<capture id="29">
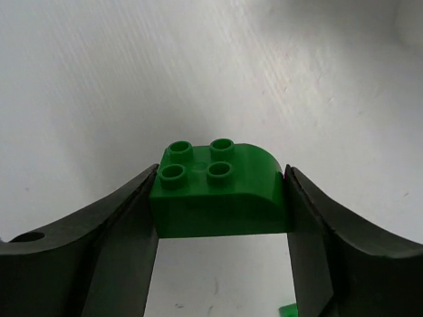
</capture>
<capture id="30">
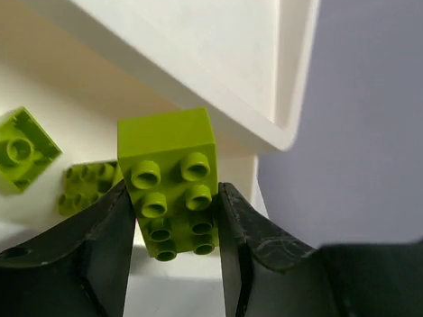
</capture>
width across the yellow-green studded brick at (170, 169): 3.1 centimeters
